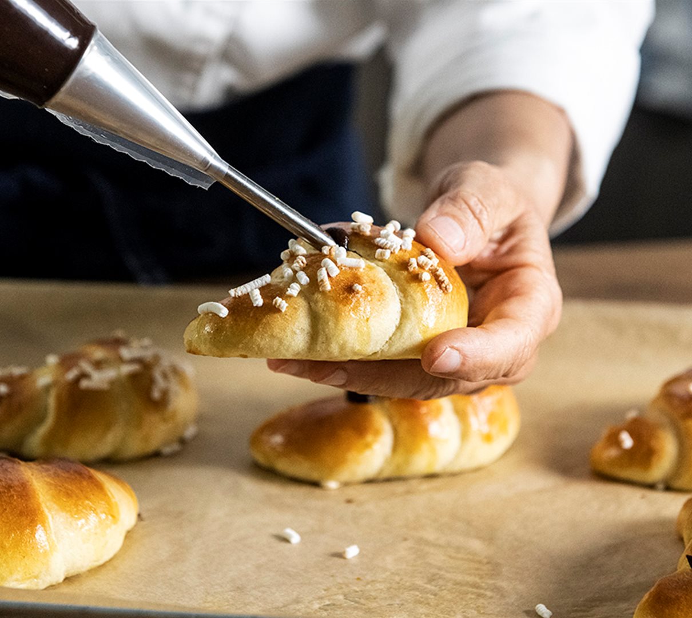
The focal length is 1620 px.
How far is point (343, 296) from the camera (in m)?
0.519
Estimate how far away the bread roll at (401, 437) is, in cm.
63.1
